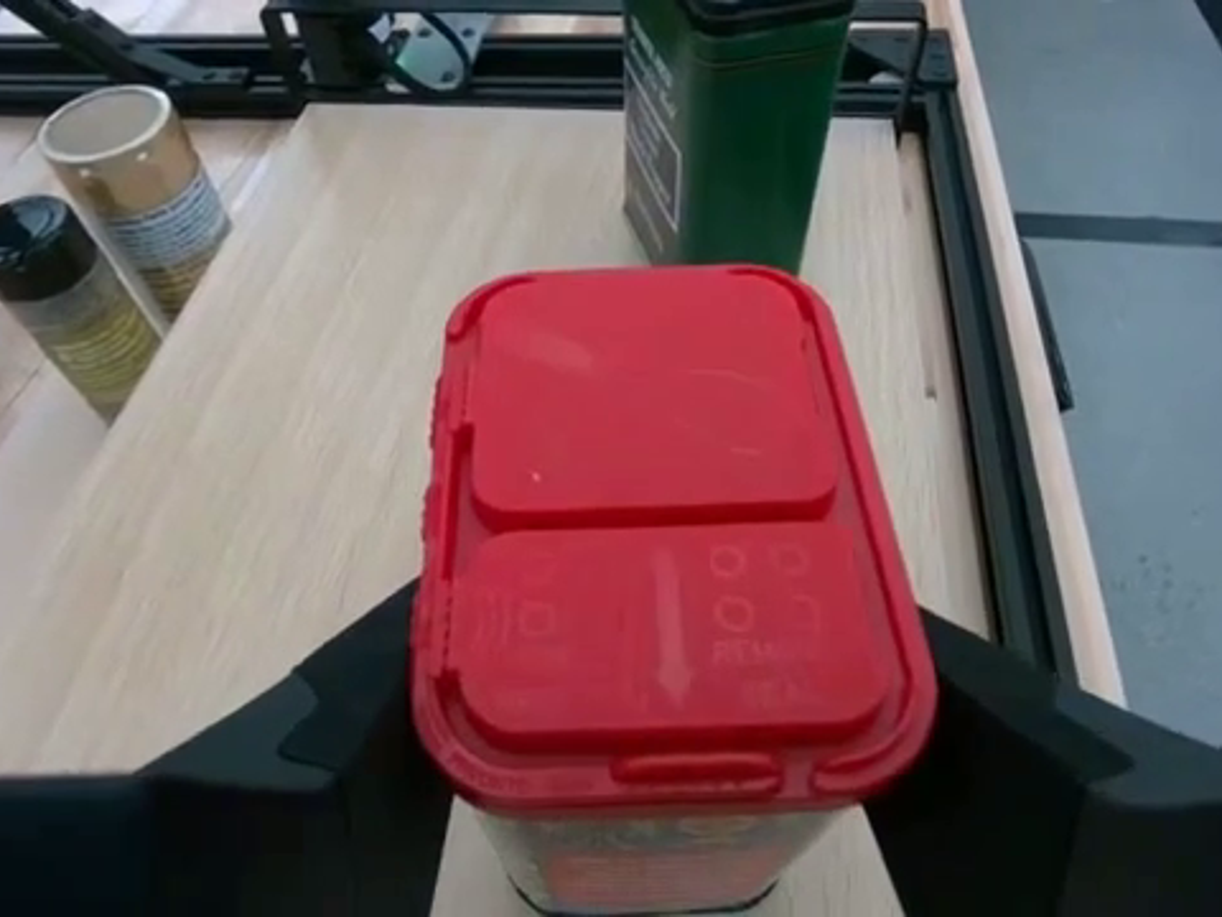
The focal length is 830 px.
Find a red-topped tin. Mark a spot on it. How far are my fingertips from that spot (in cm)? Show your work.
Where the fingertips would meet: at (650, 603), depth ≈ 10.9 cm
Red-topped tin: at (673, 658), depth ≈ 7.3 cm
Forward = object depth - fingertip depth = 7.3 - 10.9 = -3.6 cm
Right of the fingertips ≈ -0.1 cm
Down from the fingertips ≈ -0.1 cm
Straight-line distance = √(forward² + right² + down²) = √((-3.6)² + (-0.1)² + (-0.1)²) = 3.6 cm
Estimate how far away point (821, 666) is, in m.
0.072
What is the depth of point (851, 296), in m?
0.212
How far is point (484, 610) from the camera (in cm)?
7.7
